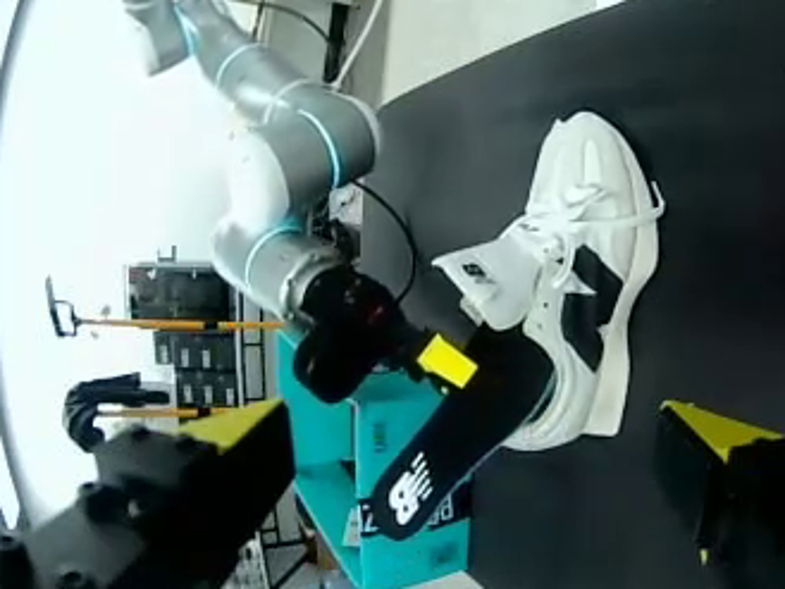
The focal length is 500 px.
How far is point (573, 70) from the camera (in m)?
0.477
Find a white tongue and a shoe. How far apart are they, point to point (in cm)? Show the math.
White tongue: at (495, 275), depth: about 35.5 cm
Shoe: at (569, 268), depth: about 37.6 cm
Difference in the image plane: about 5.8 cm
Depth difference = 37.6 - 35.5 = 2.1 cm
Total distance = sqrt(difference in the image plane^2 + depth difference^2) = sqrt(5.8^2 + 2.1^2) = 6.2 cm
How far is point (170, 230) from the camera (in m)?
2.799
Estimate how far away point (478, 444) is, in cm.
33.8
